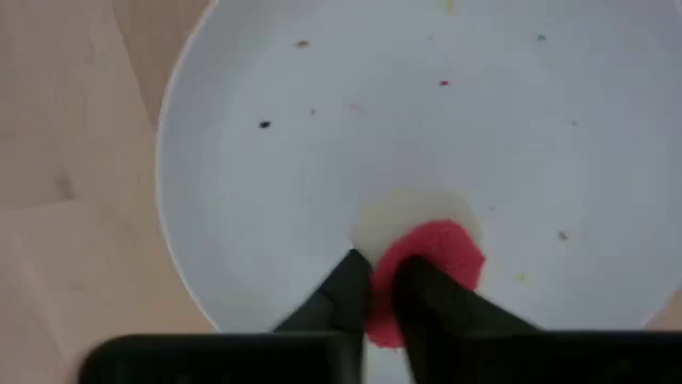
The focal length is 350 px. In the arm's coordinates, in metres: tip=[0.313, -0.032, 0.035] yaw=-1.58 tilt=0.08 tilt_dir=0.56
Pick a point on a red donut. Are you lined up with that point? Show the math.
Red donut: at (452, 246)
Spot straight below the gripper: (372, 216)
Gap right in the picture: about 0.026 m
Gap up in the picture: about 0.000 m
Picture right, in the arm's axes = (cos(yaw), sin(yaw)) = (cos(-1.58), sin(-1.58)) = (-0.009, -1.000)
Picture up, in the arm's axes = (-sin(yaw), cos(yaw)) = (1.000, -0.009)
Move = gap right * picture right + gap up * picture up = 0.026 * (-0.009, -1.000) + 0.000 * (1.000, -0.009) = (0.000, -0.026) m
Goal = tip + move = (0.313, -0.032) + (0.000, -0.026) = (0.313, -0.058) m
Length of the move = sqrt(0.000^2 + (-0.026)^2) = 0.026 m
Lined up (within 0.02 m)? 0.026 >= 0.02, so no
